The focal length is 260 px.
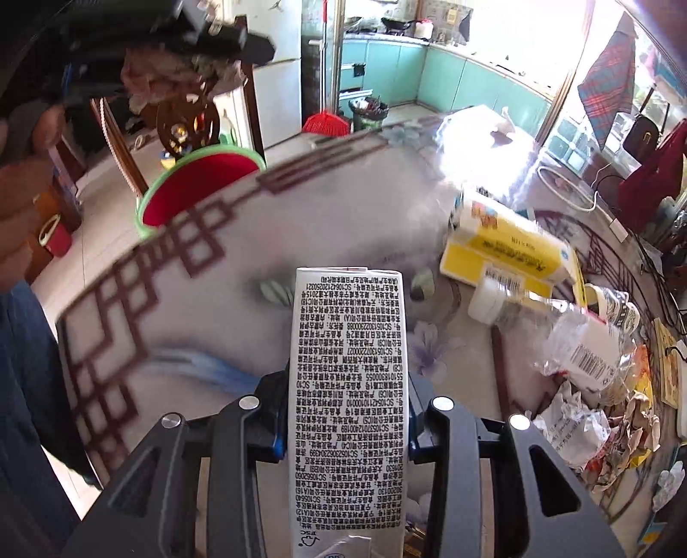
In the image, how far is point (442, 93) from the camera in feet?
6.461

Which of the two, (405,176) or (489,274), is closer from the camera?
(489,274)

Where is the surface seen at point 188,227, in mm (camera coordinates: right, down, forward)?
(-150, -60, 217)

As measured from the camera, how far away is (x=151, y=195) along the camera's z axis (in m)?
0.368

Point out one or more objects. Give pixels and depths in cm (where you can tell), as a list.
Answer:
- white carton (346, 386): 7.7 cm
- yellow box (507, 249): 17.3 cm
- squashed clear bottle (571, 339)

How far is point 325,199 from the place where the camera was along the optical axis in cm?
24.1

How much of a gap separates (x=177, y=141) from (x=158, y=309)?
540mm

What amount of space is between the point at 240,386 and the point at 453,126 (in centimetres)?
48.8

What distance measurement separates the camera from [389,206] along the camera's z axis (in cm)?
24.3

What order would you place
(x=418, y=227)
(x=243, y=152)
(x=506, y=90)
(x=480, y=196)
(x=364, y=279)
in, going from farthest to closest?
(x=506, y=90) > (x=243, y=152) > (x=418, y=227) > (x=480, y=196) > (x=364, y=279)

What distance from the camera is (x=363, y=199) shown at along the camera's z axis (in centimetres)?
24.6

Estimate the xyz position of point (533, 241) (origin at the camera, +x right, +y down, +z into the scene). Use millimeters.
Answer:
(150, -38, 168)

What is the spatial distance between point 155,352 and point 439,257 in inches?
9.52

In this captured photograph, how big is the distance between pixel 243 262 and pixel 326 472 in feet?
0.565

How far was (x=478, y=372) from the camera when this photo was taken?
16.7cm

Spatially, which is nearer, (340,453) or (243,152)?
(340,453)

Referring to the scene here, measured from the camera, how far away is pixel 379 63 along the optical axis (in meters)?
1.576

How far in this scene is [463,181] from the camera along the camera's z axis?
281 mm
